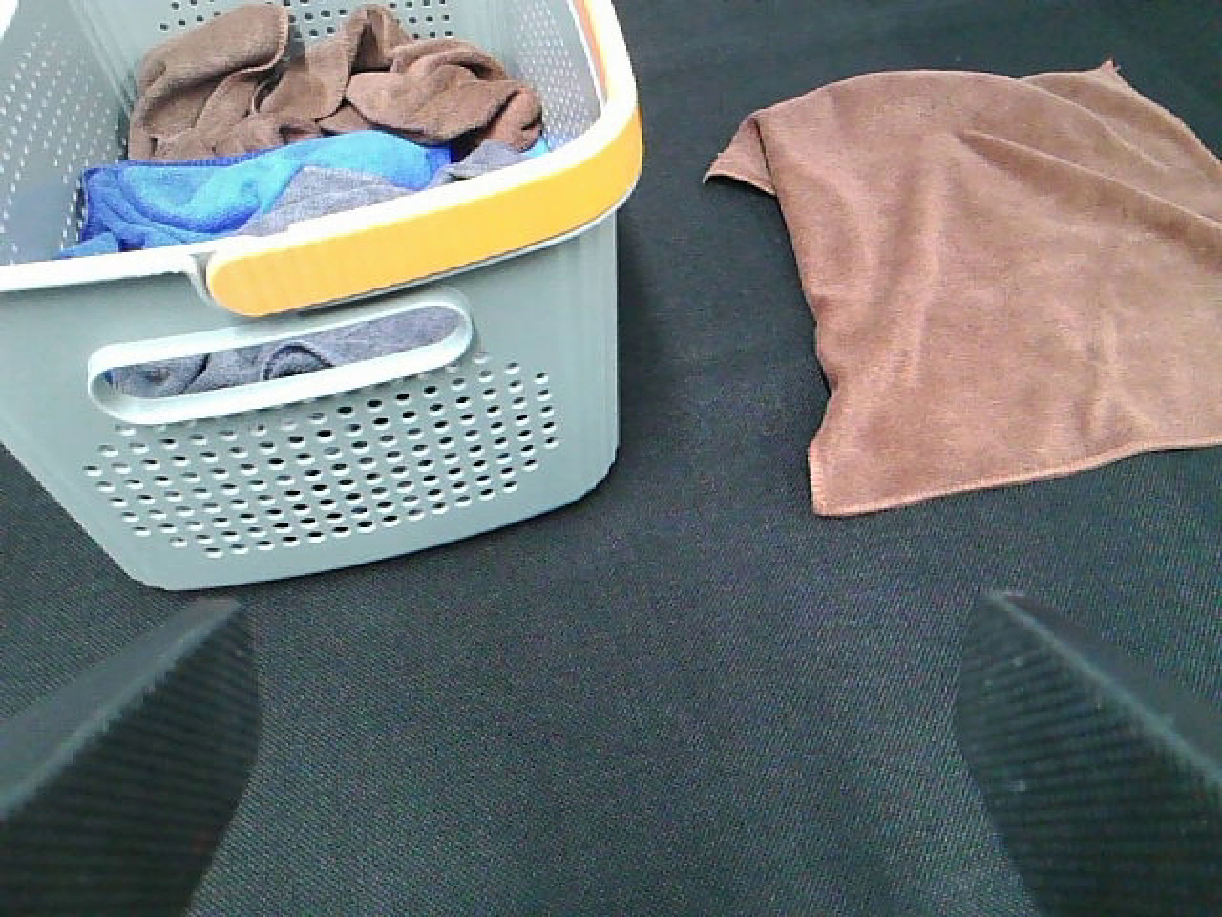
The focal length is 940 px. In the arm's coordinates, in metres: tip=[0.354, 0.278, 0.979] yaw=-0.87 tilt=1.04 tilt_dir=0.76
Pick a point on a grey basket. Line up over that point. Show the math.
Grey basket: pixel (346, 461)
Going straight down, the gripper lands: below the image
Error right in the image ≈ -0.114 m
Error up in the image ≈ 0.161 m
Image right, in the arm's axes = (cos(yaw), sin(yaw)) = (cos(-0.87), sin(-0.87)) = (0.645, -0.764)
Image up, in the arm's axes = (-sin(yaw), cos(yaw)) = (0.764, 0.645)
Move = error right × image right + error up × image up = -0.114 × (0.645, -0.764) + 0.161 × (0.764, 0.645) = (0.049, 0.191) m
New position = tip + move = (0.354, 0.278) + (0.049, 0.191) = (0.403, 0.469) m
Length of the move = √(0.049² + 0.191²) = 0.197 m
Lined up already (within 0.02 m)? 0.197 ≥ 0.02, so no
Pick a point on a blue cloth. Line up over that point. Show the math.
Blue cloth: pixel (247, 190)
Going straight down, the gripper lands: below the image
Error right in the image ≈ -0.196 m
Error up in the image ≈ 0.337 m
Image right, in the arm's axes = (cos(yaw), sin(yaw)) = (cos(-0.87), sin(-0.87)) = (0.645, -0.764)
Image up, in the arm's axes = (-sin(yaw), cos(yaw)) = (0.764, 0.645)
Move = error right × image right + error up × image up = -0.196 × (0.645, -0.764) + 0.337 × (0.764, 0.645) = (0.131, 0.367) m
New position = tip + move = (0.354, 0.278) + (0.131, 0.367) = (0.485, 0.645) m
Length of the move = √(0.131² + 0.367²) = 0.390 m
Lined up already (within 0.02 m)? 0.390 ≥ 0.02, so no
